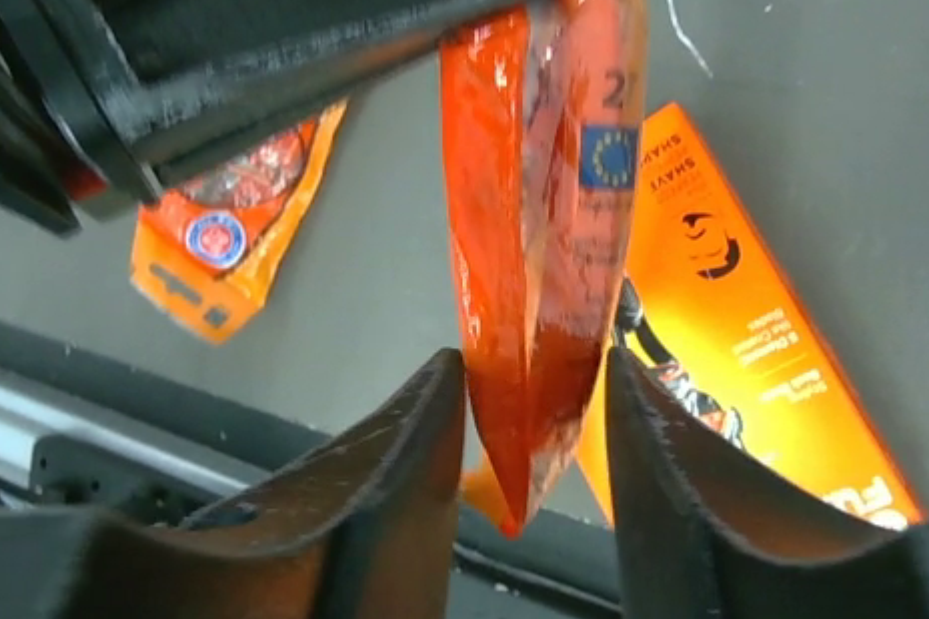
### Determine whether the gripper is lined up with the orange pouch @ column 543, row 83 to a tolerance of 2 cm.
No

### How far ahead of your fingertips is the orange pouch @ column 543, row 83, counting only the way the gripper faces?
Around 3.3 cm

